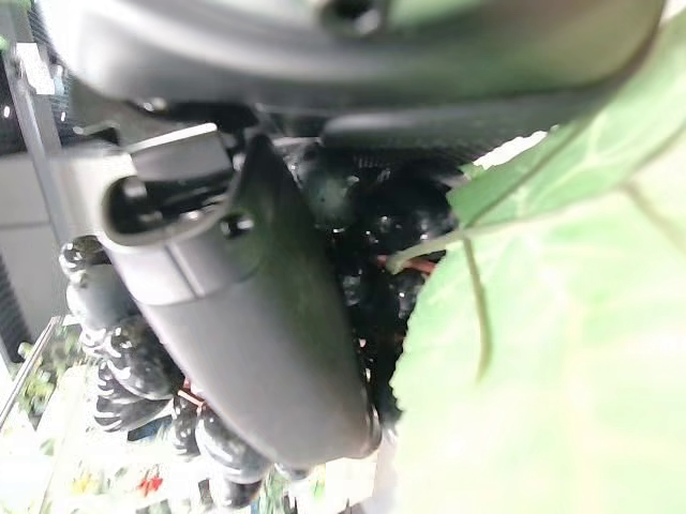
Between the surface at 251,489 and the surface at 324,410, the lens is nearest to the surface at 324,410.
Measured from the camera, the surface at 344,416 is 82 mm away.
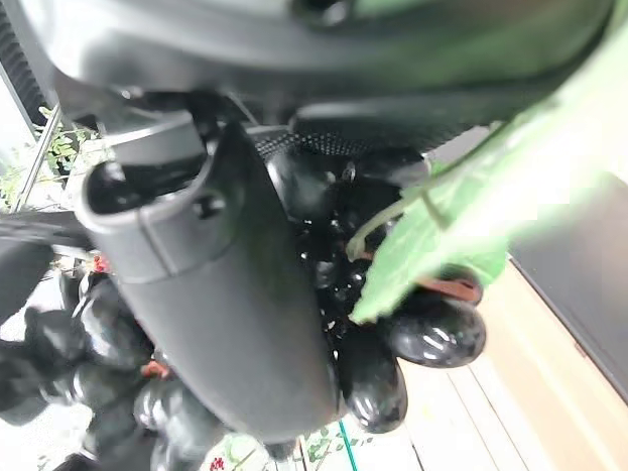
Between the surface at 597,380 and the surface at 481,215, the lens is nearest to the surface at 481,215.
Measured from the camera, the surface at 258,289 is 62 mm away.
